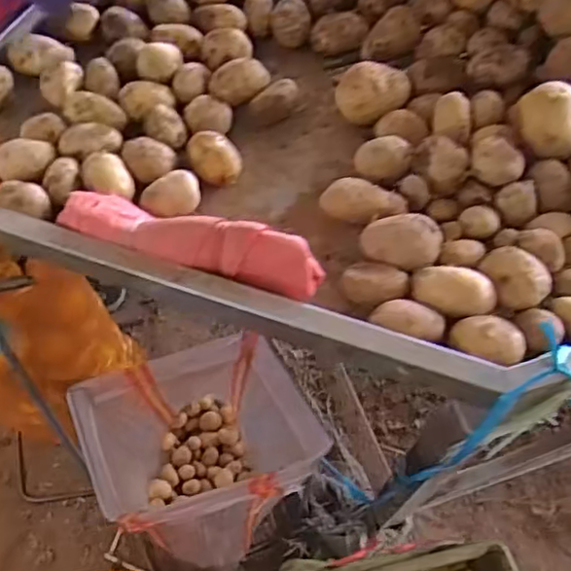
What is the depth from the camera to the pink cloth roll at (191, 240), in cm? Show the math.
Edges: (68, 198), (325, 276)
True size across the view ≈ 27.6 cm
Apparent size = sqrt((325 - 68)^2 + (276 - 198)^2) = 269 px
Focal length ≈ 620 px
Depth = focal length * true size / apparent size = 620 * 27.6 / 269 = 63.6 cm
